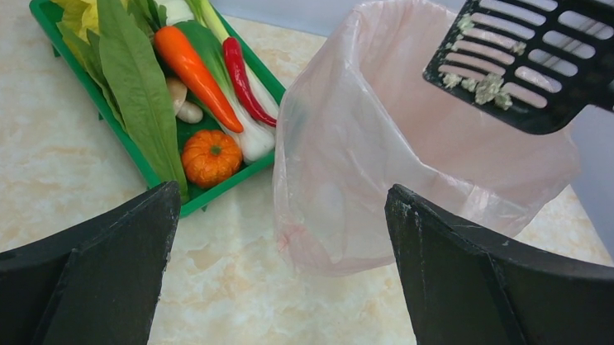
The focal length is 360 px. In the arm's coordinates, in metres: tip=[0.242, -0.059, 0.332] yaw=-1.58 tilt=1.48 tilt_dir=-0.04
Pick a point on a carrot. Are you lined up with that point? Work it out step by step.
Carrot: at (172, 44)
Where the gripper would land if it went straight down: (189, 317)
Offset right in the picture ≈ -0.081 m
Offset up in the picture ≈ 0.306 m
Picture right, in the arm's axes = (cos(yaw), sin(yaw)) = (cos(-1.58), sin(-1.58)) = (-0.009, -1.000)
Picture up, in the arm's axes = (-sin(yaw), cos(yaw)) = (1.000, -0.009)
Move = offset right × picture right + offset up × picture up = -0.081 × (-0.009, -1.000) + 0.306 × (1.000, -0.009) = (0.307, 0.078) m
Target = tip + move = (0.242, -0.059) + (0.307, 0.078) = (0.549, 0.019) m
Length of the move = √(0.307² + 0.078²) = 0.317 m
Lined up (within 0.02 m)? 0.317 ≥ 0.02, so no
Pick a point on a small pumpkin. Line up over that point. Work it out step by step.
Small pumpkin: at (211, 155)
Where the gripper would land if it went straight down: (189, 317)
Offset right in the picture ≈ -0.006 m (as if seen from straight overhead; perspective puts the point's pixel right of the landing spot)
Offset up in the picture ≈ 0.180 m
Picture right, in the arm's axes = (cos(yaw), sin(yaw)) = (cos(-1.58), sin(-1.58)) = (-0.009, -1.000)
Picture up, in the arm's axes = (-sin(yaw), cos(yaw)) = (1.000, -0.009)
Move = offset right × picture right + offset up × picture up = -0.006 × (-0.009, -1.000) + 0.180 × (1.000, -0.009) = (0.180, 0.004) m
Target = tip + move = (0.242, -0.059) + (0.180, 0.004) = (0.422, -0.055) m
Length of the move = √(0.180² + 0.004²) = 0.180 m
Already lined up (within 0.02 m)? 0.180 ≥ 0.02, so no
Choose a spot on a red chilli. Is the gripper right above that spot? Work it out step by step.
Red chilli: at (230, 45)
Where the gripper would land if it went straight down: (189, 317)
Offset right in the picture ≈ -0.004 m
Offset up in the picture ≈ 0.339 m
Picture right, in the arm's axes = (cos(yaw), sin(yaw)) = (cos(-1.58), sin(-1.58)) = (-0.009, -1.000)
Picture up, in the arm's axes = (-sin(yaw), cos(yaw)) = (1.000, -0.009)
Move = offset right × picture right + offset up × picture up = -0.004 × (-0.009, -1.000) + 0.339 × (1.000, -0.009) = (0.339, 0.001) m
Target = tip + move = (0.242, -0.059) + (0.339, 0.001) = (0.581, -0.058) m
Length of the move = √(0.339² + 0.001²) = 0.339 m
Lined up (within 0.02 m)? 0.339 ≥ 0.02, so no
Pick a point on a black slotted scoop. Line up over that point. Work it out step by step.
Black slotted scoop: at (520, 18)
Where the gripper would land if it went straight down: (189, 317)
Offset right in the picture ≈ 0.177 m
Offset up in the picture ≈ 0.159 m
Picture right, in the arm's axes = (cos(yaw), sin(yaw)) = (cos(-1.58), sin(-1.58)) = (-0.009, -1.000)
Picture up, in the arm's axes = (-sin(yaw), cos(yaw)) = (1.000, -0.009)
Move = offset right × picture right + offset up × picture up = 0.177 × (-0.009, -1.000) + 0.159 × (1.000, -0.009) = (0.157, -0.178) m
Target = tip + move = (0.242, -0.059) + (0.157, -0.178) = (0.399, -0.237) m
Length of the move = √(0.157² + (-0.178)²) = 0.237 m
Already lined up (within 0.02 m)? 0.237 ≥ 0.02, so no
